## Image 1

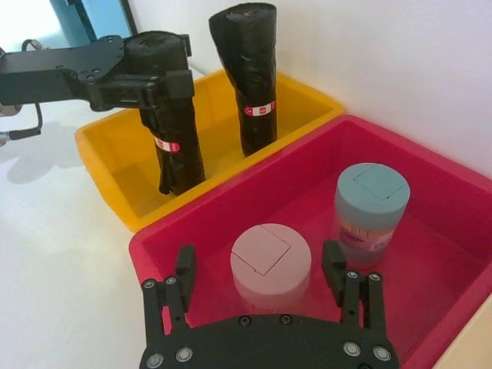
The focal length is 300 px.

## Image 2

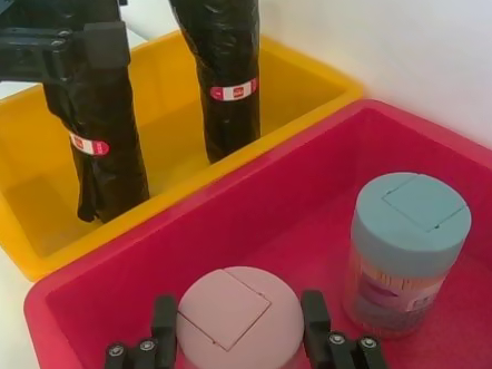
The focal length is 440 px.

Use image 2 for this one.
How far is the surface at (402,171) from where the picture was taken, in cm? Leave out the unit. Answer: 28.8
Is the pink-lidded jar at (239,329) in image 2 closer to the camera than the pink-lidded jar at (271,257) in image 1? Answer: Yes.
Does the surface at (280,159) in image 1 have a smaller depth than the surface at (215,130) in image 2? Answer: Yes.
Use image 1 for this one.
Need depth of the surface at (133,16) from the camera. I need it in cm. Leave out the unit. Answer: 73.4
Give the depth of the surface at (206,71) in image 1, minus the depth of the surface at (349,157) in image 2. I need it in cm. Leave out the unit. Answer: 25.2
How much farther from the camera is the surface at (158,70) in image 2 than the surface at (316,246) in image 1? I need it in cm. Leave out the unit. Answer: 11.0
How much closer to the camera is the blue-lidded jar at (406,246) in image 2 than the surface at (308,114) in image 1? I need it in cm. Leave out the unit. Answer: 16.3
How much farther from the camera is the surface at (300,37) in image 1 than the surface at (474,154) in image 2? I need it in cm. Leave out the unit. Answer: 8.2
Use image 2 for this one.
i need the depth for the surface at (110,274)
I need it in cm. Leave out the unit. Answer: 21.1
